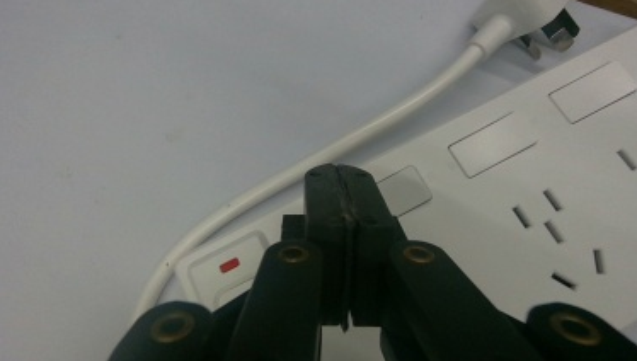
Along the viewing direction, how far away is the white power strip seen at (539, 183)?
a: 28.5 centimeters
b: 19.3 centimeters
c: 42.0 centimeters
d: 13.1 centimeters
d
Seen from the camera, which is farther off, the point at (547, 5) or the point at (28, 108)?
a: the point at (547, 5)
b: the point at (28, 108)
b
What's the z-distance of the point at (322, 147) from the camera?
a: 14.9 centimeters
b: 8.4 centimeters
a
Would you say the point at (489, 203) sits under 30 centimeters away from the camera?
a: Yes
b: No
a
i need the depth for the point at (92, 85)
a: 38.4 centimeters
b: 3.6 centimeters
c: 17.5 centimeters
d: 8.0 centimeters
c
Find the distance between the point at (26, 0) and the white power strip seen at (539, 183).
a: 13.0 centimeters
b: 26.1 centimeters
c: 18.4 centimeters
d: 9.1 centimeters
b
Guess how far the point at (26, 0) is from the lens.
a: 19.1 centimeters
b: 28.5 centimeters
a
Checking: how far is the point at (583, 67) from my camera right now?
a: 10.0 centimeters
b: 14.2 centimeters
b
